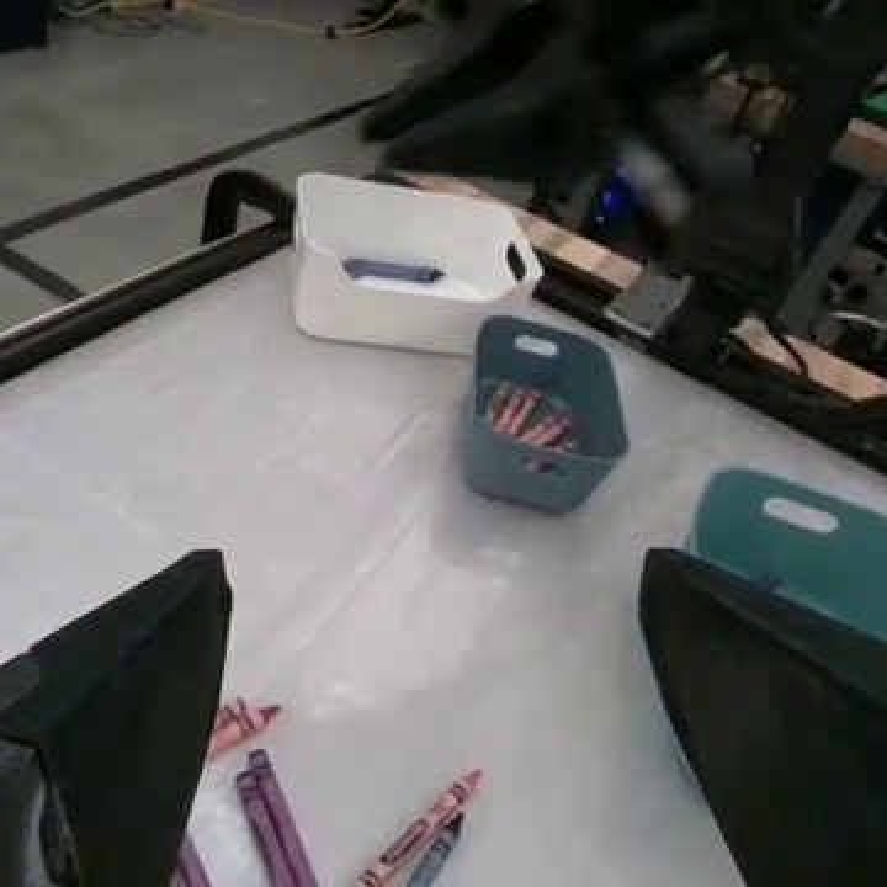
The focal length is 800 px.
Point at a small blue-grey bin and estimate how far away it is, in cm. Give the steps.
Pixel: (533, 356)
Opposite edges: (469, 405), (623, 428)
Size in the image = √((623 − 469)² + (428 − 405)²) = 156 px
Real size ≈ 12.0 cm
Distance = focal length × real size / size in the image = 800 × 12.0 / 156 = 61.5 cm
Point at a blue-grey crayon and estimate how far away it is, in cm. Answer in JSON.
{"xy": [439, 851], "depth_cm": 36.2}
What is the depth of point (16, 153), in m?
2.275
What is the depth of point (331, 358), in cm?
64.4
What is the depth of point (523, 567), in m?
0.518
